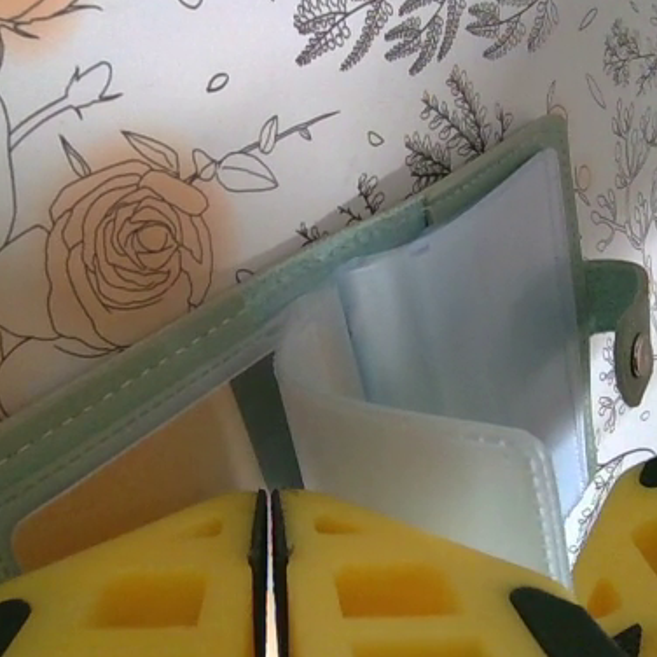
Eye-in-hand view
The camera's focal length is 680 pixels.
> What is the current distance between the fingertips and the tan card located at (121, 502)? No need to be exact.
About 2 cm.
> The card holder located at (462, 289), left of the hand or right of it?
Going by the photo, right.
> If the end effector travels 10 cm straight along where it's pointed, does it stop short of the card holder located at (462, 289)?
No
